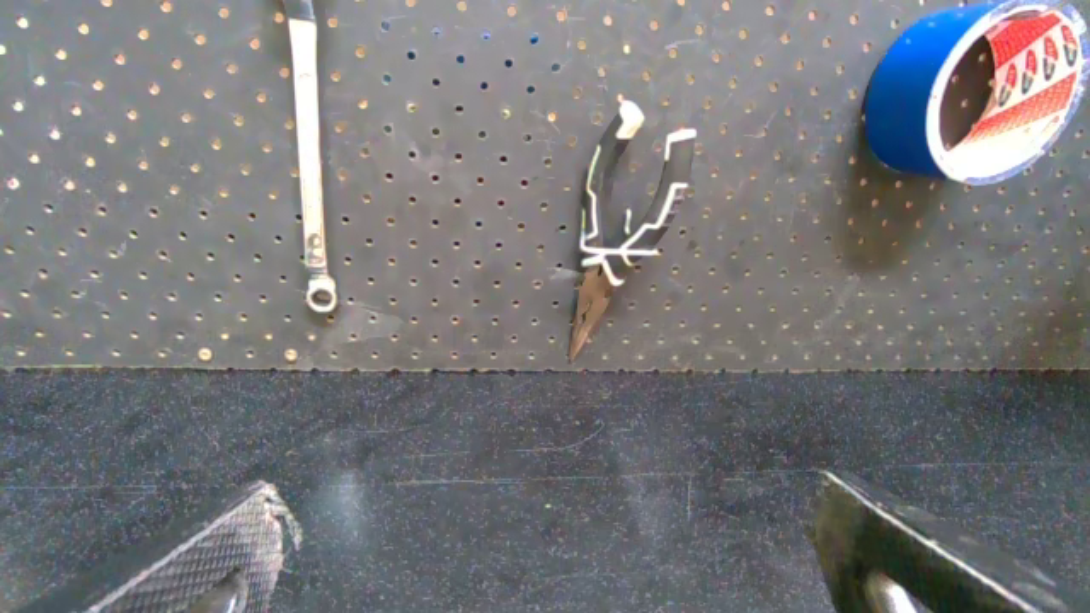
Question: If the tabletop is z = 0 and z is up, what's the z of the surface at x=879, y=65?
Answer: 21.0 centimeters

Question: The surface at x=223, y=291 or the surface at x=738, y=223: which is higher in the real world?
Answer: the surface at x=738, y=223

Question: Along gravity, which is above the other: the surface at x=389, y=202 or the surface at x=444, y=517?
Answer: the surface at x=389, y=202

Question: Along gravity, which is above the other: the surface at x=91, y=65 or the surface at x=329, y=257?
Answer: the surface at x=91, y=65

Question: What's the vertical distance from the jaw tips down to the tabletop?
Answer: 15.4 centimeters

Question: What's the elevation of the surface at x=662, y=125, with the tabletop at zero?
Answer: 16.8 centimeters

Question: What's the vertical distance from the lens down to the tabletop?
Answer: 23.4 centimeters

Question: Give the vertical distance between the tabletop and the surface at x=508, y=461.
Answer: 0.0 centimeters

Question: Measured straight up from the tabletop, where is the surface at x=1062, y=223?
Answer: 12.1 centimeters

